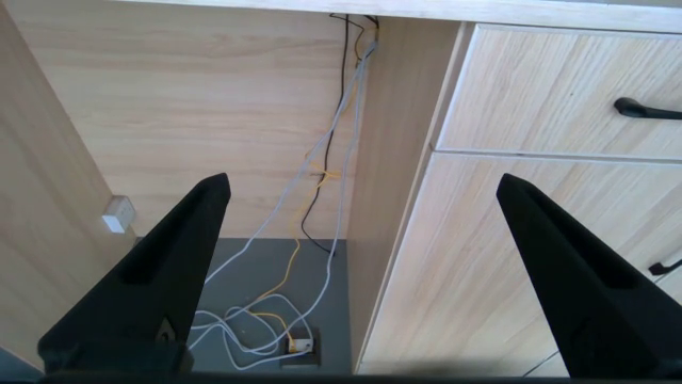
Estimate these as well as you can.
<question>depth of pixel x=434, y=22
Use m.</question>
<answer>about 0.369 m</answer>
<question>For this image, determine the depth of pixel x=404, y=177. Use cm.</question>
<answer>about 48.4 cm</answer>
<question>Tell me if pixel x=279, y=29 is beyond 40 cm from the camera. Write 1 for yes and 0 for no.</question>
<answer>1</answer>
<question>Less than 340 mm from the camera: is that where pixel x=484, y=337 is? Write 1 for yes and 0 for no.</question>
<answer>0</answer>
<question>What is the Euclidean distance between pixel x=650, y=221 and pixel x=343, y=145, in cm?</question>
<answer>about 65.8 cm</answer>
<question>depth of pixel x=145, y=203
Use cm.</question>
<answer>about 114.5 cm</answer>
